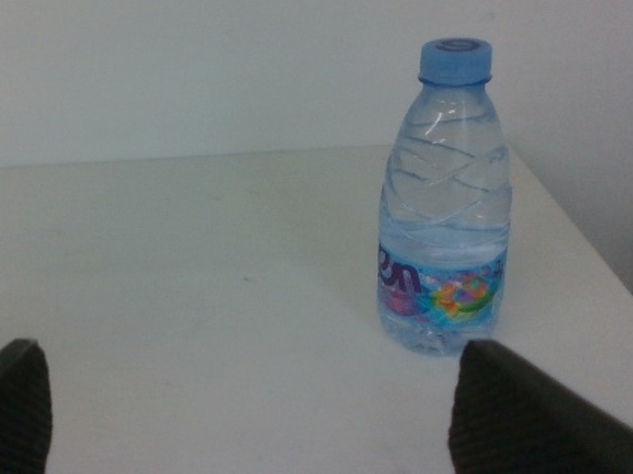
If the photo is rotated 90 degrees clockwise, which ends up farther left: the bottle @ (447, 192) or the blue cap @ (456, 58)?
the bottle

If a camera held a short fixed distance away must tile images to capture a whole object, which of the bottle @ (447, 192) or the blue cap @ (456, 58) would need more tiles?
the bottle

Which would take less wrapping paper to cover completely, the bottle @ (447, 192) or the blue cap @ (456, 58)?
the blue cap

